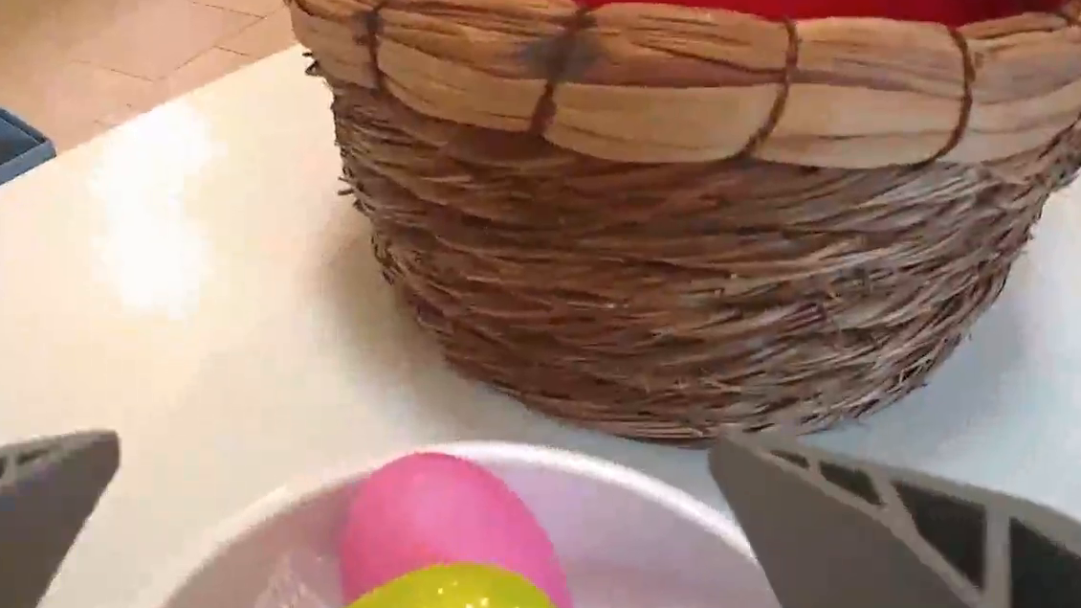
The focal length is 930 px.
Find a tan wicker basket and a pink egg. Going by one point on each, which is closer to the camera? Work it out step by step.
Tan wicker basket: pixel (672, 225), depth ≈ 19.7 cm
Pink egg: pixel (434, 509), depth ≈ 16.4 cm
Comparison: 16.4 < 19.7
Answer: pink egg
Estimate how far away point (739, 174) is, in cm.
18.2
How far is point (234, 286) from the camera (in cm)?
31.4
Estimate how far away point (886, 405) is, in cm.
25.0
